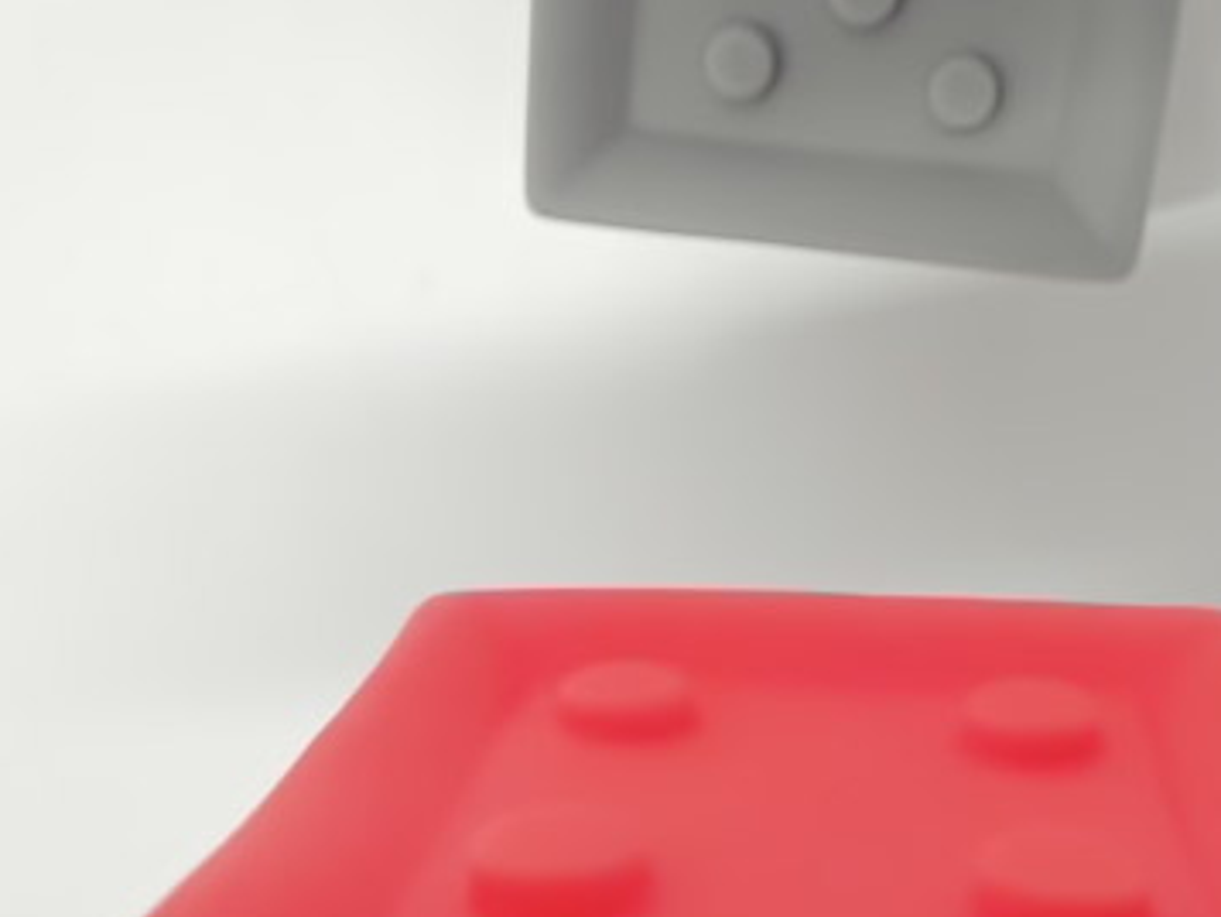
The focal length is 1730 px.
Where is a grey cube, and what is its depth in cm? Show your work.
Pixel: (825, 32)
Opposite edges: (536, 25), (1171, 49)
Size in the image = √((1171 - 536)² + (49 - 25)²) = 635 px
Actual size ≈ 5.4 cm
Depth = focal length · actual size / size in the image = 1730 · 5.4 / 635 = 14.7 cm
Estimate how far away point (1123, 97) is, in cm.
15.2
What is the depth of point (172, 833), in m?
0.23
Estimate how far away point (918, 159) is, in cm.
15.4
